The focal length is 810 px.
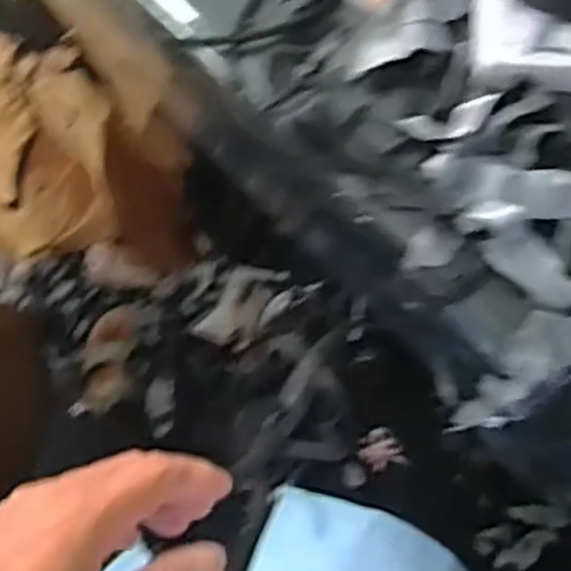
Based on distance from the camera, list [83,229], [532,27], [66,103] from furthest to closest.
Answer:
[83,229]
[66,103]
[532,27]

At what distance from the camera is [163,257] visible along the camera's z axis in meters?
1.189

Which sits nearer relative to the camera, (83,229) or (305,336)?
(305,336)

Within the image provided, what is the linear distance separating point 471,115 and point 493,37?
0.047 metres

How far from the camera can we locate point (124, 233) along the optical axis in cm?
118.1

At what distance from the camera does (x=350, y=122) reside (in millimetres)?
443

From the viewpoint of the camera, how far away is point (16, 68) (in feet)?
3.222

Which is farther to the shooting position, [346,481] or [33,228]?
[33,228]

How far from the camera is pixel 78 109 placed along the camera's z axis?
0.934 m

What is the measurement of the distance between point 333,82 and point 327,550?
0.284 metres

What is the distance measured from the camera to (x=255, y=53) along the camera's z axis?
1.495 feet

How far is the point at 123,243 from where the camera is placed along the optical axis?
1193 millimetres

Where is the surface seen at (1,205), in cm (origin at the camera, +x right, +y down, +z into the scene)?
(-41.3, -11.8, 116.1)

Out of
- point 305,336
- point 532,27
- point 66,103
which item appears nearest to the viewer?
point 532,27

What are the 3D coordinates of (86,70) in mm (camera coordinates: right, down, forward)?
(-239, -258, 935)

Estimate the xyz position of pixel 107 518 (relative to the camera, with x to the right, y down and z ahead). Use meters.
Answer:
(-0.068, 0.087, 0.324)

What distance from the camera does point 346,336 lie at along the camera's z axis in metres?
0.615

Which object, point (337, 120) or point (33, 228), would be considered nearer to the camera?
point (337, 120)

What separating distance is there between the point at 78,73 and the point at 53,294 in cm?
44.4

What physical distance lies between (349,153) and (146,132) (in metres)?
0.604

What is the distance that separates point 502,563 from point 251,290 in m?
0.446

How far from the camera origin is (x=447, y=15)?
0.455 metres

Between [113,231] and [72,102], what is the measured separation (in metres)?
0.263
